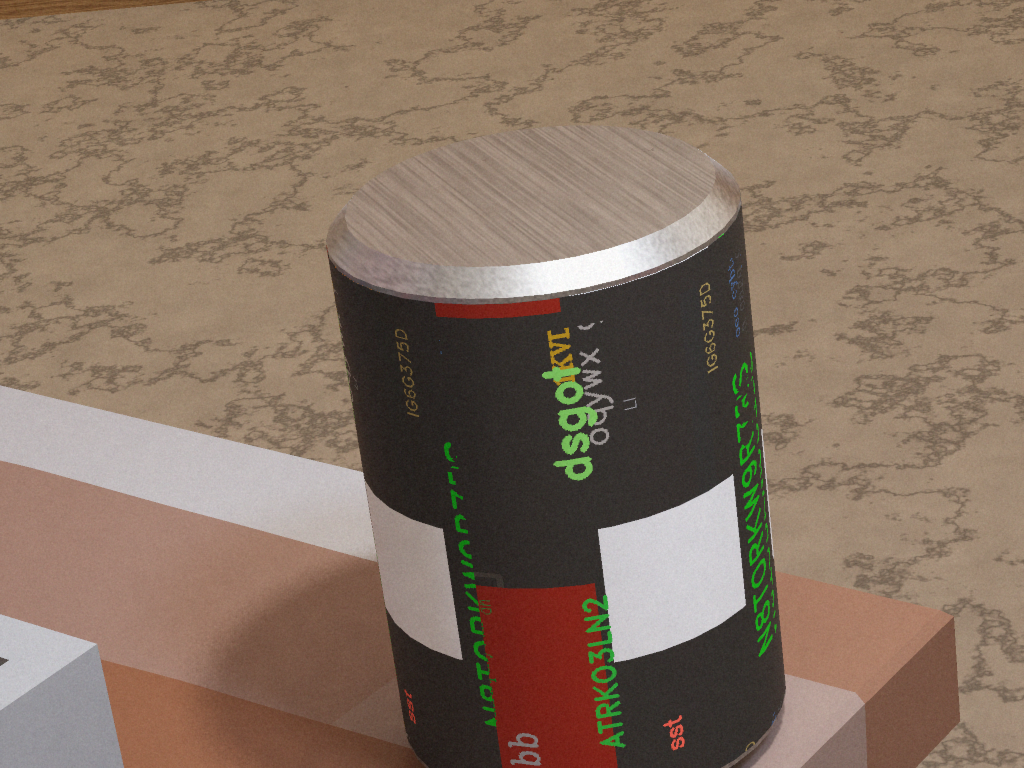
The vector from the spot at column 760, row 331 to the can at pixel column 564, row 450 has a length of 218 centimeters.
Of the spot at column 1007, row 163 and the spot at column 741, row 340, the more remote from the camera is the spot at column 1007, row 163.
The depth of the spot at column 760, row 331 is 262 centimeters.
